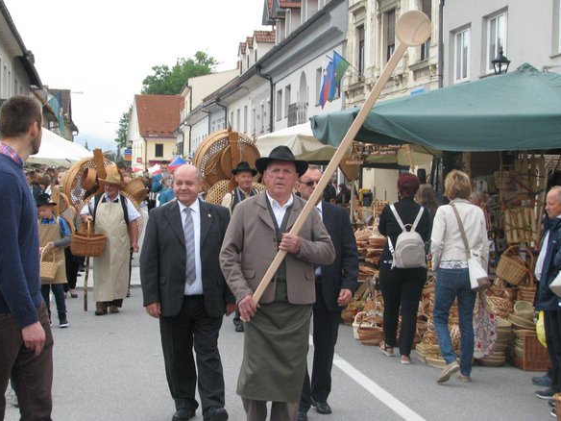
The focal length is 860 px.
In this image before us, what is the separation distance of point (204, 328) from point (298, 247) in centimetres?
152

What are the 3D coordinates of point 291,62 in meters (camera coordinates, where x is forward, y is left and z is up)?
(35.41, -0.46, 6.10)

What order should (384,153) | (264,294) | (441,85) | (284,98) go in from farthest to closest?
(284,98), (441,85), (384,153), (264,294)

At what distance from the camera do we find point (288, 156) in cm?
550

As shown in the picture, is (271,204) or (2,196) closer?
(2,196)

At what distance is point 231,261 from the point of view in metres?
5.35

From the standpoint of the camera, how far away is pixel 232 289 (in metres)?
5.25

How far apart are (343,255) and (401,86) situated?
59.2 ft

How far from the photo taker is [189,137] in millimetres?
77009

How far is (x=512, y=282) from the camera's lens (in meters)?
9.63

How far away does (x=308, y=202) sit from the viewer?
4.93 meters

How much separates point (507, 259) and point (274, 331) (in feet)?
17.0

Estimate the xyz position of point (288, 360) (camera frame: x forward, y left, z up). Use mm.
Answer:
(5238, -50, -920)

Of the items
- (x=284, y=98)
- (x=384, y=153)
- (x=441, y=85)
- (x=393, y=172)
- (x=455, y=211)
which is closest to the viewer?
(x=455, y=211)

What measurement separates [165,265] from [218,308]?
0.50m

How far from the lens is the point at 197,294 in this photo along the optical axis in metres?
6.28

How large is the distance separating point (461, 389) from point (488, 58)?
13.4m

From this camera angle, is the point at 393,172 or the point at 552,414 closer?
the point at 552,414

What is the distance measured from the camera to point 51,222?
10.5 metres

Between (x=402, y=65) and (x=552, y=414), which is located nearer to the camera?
(x=552, y=414)

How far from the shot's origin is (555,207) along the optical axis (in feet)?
23.7

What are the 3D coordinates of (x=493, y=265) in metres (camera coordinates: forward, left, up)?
(10.38, -2.58, -0.67)

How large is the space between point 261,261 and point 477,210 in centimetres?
318
